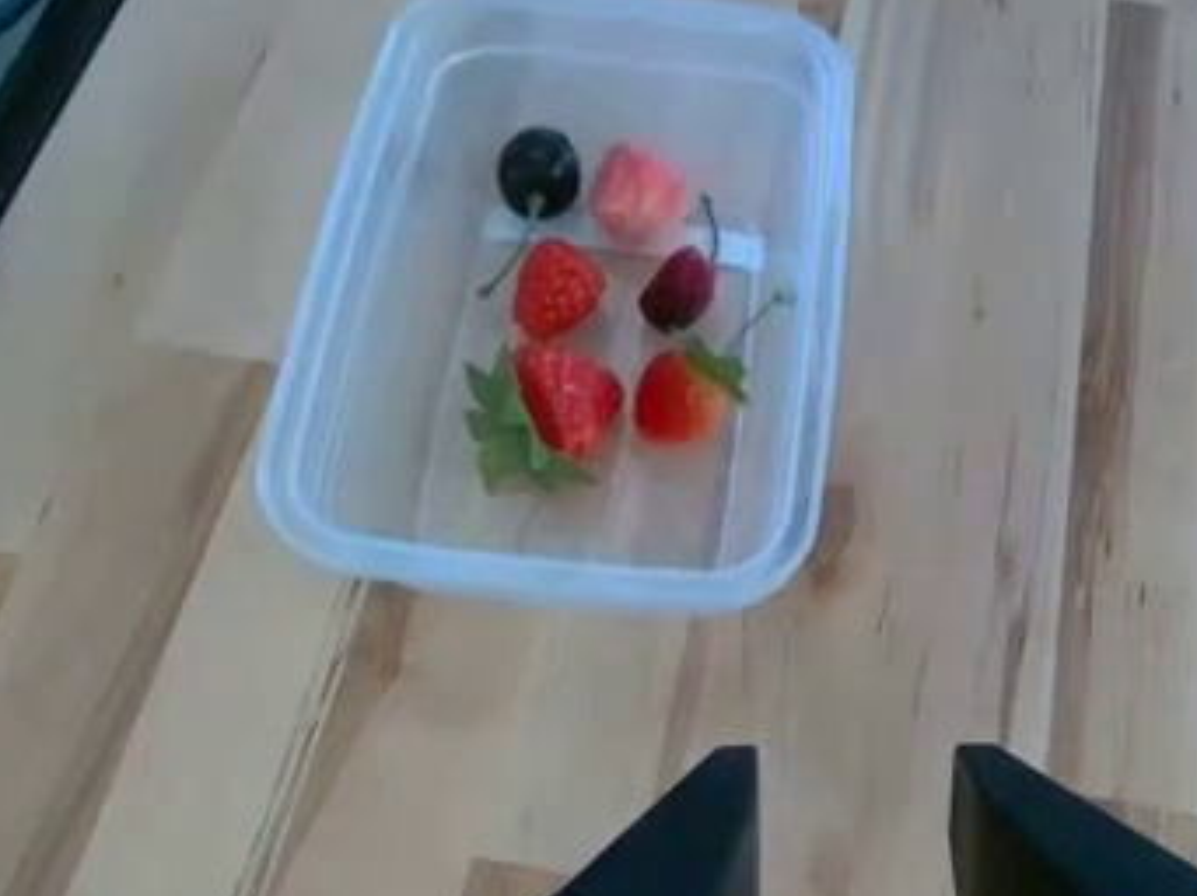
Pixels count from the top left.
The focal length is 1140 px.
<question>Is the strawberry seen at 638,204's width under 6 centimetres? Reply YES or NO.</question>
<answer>YES</answer>
